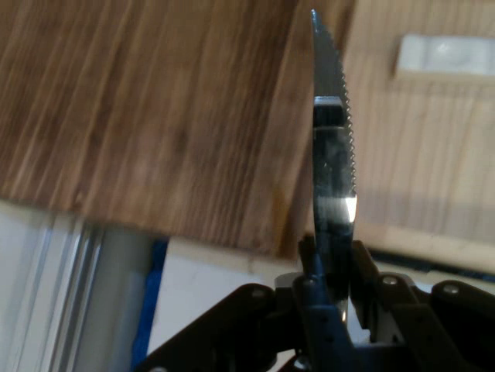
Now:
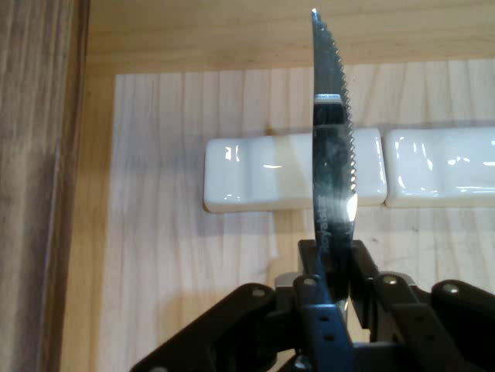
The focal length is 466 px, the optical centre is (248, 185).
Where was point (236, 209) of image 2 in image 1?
[411, 78]
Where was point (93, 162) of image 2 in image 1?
hidden
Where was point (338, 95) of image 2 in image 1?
moved
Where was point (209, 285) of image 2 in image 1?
[385, 120]
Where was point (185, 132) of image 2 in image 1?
[384, 33]
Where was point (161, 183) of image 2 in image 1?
[365, 61]
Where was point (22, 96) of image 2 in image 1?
out of view
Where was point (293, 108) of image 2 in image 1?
[457, 27]
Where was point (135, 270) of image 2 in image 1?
hidden
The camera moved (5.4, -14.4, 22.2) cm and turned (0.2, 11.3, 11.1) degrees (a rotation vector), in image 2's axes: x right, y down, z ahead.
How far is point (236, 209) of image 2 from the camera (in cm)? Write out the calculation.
Same point in image 1: (411, 78)
Lens distortion: small
With the camera's turn undone = (411, 78) rotated by (-0.2, -11.3, -11.1) degrees = (292, 65)
Disparity in y = 65 - 209 = -144 px
Pixels from centre = 65 - 185 = -120 px
Depth = (focal length * move down - pixels from centre * move ahead) / disparity = (466 * (-14.4) - (-120) * 22.2) / (-144) = (-6710.4 - (-2664)) / (-144) = -4046.4 / (-144) = 28.1 cm
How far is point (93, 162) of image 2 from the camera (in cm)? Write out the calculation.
Same point in image 1: hidden, so can't triangulate
Estimated depth ~ 31.3 cm
